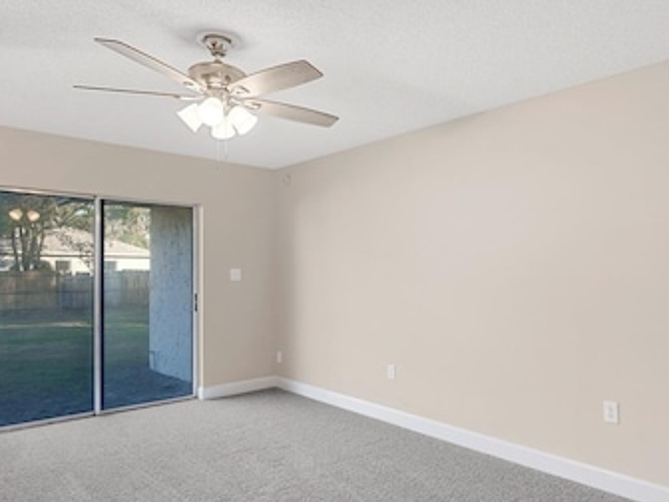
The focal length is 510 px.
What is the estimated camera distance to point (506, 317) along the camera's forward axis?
3.45m

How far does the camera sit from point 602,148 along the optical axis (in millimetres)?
2922

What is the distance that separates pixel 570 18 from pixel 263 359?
14.8 ft

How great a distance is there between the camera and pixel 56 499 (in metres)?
3.08

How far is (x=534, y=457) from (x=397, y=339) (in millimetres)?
1463

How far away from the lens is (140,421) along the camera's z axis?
15.0 ft

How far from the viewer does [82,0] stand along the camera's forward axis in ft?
7.58

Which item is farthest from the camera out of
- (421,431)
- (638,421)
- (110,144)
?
(110,144)

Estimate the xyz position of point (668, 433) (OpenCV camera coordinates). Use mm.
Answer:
(1833, 998, 2593)

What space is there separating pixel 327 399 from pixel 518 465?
214cm

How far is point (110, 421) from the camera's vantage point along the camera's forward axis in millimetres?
4620

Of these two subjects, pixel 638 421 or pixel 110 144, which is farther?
pixel 110 144

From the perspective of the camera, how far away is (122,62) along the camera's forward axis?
2.94 meters

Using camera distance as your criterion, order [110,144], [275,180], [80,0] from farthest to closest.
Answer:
[275,180]
[110,144]
[80,0]

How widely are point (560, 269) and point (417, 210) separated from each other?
4.46ft

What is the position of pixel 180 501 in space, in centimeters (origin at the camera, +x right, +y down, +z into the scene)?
(-84, 141, 297)

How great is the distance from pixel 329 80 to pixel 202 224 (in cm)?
268

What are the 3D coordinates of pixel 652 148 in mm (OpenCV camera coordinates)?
(1790, -574, 2694)

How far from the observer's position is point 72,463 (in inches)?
144

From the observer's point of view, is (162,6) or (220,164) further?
(220,164)

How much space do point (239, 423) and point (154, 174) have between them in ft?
8.05

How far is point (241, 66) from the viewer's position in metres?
2.93
